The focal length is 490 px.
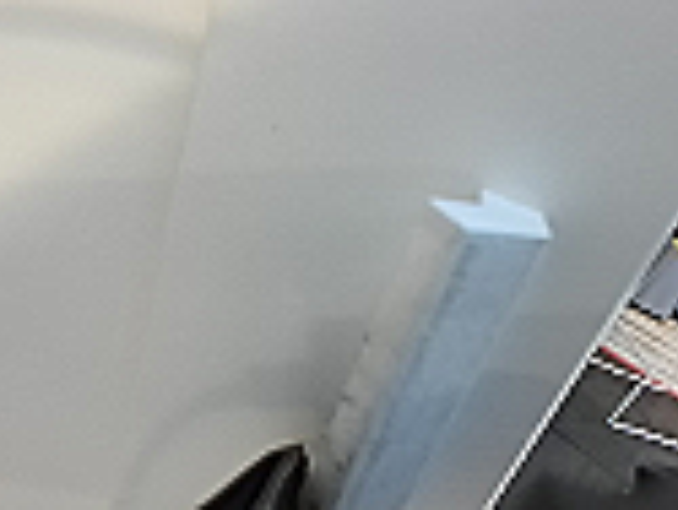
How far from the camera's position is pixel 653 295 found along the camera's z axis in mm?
3052

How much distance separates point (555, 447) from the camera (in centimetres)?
179.7

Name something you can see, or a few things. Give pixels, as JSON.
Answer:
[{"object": "white door handle", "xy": [452, 339]}]

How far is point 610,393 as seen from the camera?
2251mm

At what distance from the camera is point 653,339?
2799mm
